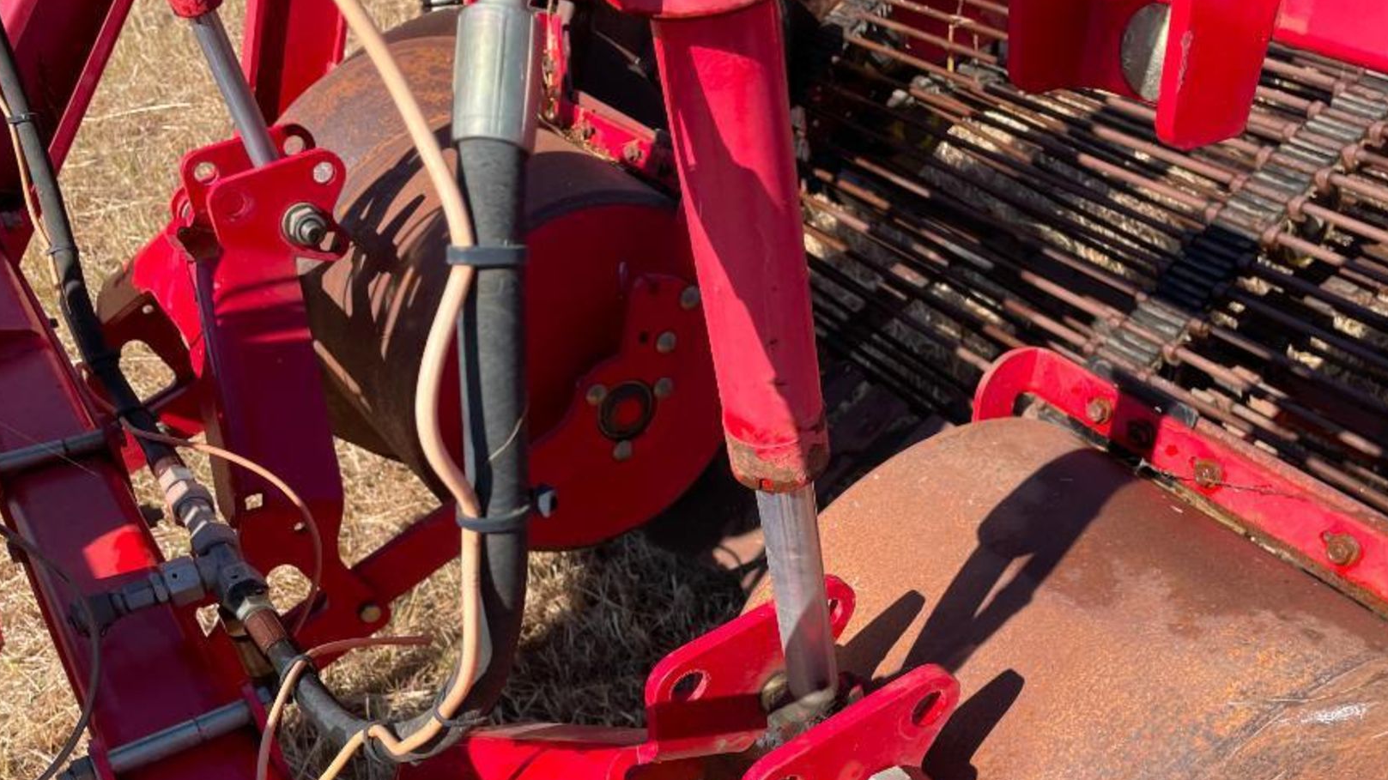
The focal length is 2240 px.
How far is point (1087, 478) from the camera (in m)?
1.53
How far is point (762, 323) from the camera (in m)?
1.20
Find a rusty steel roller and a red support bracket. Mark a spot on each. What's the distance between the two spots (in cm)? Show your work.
Rusty steel roller: pixel (576, 305), depth ≈ 182.6 cm
Red support bracket: pixel (262, 353), depth ≈ 166.5 cm
Gap across the image ≈ 22.9 cm
Depth gap = 182.6 − 166.5 = 16.1 cm
Total distance = √(gap across the image² + depth gap²) = √(22.9² + 16.1²) = 28.0 cm
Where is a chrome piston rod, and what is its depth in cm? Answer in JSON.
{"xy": [799, 589], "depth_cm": 130.5}
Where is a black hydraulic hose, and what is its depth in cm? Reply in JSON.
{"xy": [497, 401], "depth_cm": 112.0}
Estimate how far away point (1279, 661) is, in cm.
137.1
